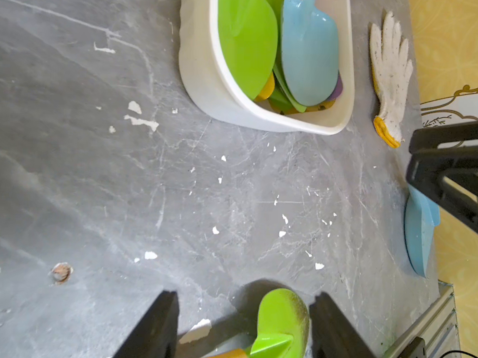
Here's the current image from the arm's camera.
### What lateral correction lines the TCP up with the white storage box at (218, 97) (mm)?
left: 13 mm

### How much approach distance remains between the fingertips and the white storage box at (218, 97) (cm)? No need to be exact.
12 cm

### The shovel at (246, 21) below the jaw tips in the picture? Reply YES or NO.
NO

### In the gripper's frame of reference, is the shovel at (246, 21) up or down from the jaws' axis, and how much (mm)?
up: 74 mm

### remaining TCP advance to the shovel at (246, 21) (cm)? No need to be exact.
18 cm

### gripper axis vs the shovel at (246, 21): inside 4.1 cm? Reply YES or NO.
NO

